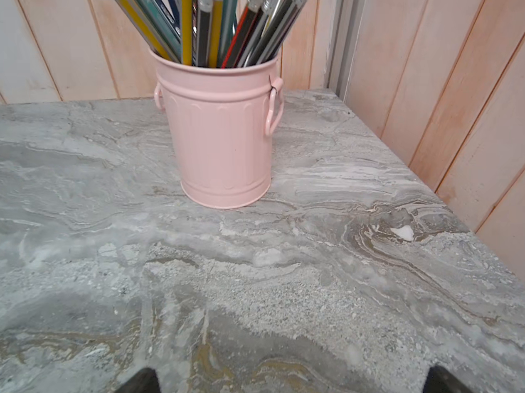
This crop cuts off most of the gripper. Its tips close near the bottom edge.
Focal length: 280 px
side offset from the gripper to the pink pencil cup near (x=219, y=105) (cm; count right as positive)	-5.3
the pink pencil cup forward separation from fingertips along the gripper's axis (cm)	14.3
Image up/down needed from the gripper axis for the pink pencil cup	up
